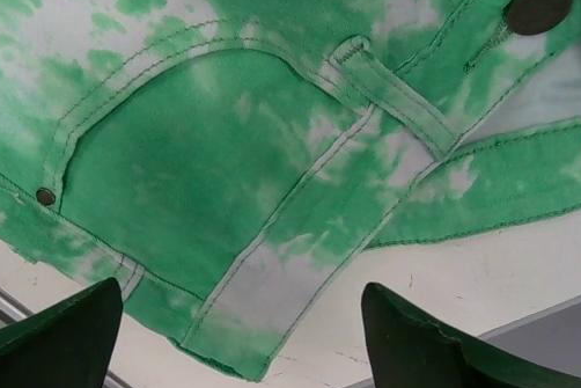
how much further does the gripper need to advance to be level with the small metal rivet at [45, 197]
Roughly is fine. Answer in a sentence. The gripper's remaining advance to be level with the small metal rivet at [45, 197] is 42 millimeters.
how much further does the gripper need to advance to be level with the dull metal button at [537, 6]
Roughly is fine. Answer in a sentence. The gripper's remaining advance to be level with the dull metal button at [537, 6] is 60 millimeters.
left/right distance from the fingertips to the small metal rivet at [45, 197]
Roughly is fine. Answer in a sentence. The lateral move that lines the hand up with the small metal rivet at [45, 197] is 77 millimeters to the left.
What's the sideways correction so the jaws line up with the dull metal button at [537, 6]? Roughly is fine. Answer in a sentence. The side-to-side move that centers the gripper on the dull metal button at [537, 6] is 90 millimeters to the right.
